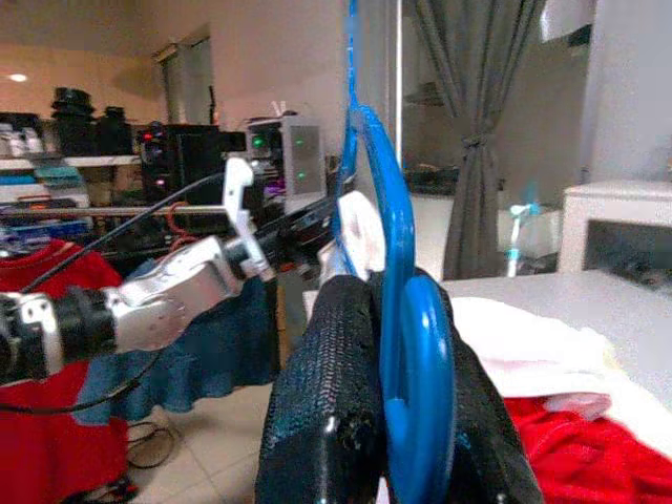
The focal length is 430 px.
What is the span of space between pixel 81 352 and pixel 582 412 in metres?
0.465

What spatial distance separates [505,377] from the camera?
42.9 cm

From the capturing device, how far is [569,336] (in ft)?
1.556

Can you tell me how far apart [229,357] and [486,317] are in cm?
73.6

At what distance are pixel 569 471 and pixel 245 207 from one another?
317mm

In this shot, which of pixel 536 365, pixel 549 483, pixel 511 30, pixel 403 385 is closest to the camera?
pixel 403 385

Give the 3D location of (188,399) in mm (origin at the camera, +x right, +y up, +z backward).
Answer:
(-349, -363, -1011)

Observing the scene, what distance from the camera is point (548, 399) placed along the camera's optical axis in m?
0.416

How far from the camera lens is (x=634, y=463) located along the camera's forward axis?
12.54 inches

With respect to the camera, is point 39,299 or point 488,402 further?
point 39,299

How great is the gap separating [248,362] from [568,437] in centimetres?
86.4

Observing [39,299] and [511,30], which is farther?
[511,30]

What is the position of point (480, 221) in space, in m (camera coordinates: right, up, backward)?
(0.548, 0.102, -1.580)

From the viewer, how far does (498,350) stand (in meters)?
0.462

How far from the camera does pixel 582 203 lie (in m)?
1.111

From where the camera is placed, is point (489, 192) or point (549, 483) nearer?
point (549, 483)

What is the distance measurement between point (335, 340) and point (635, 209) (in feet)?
3.956

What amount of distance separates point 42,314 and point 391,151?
1.213 ft

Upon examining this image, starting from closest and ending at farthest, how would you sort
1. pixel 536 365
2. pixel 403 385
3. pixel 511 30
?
pixel 403 385 < pixel 536 365 < pixel 511 30

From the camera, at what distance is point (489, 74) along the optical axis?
4.932 feet

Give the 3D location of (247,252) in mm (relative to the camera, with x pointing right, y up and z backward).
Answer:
(-83, -4, -404)

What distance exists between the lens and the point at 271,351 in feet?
3.299

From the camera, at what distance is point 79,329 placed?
35.5 centimetres
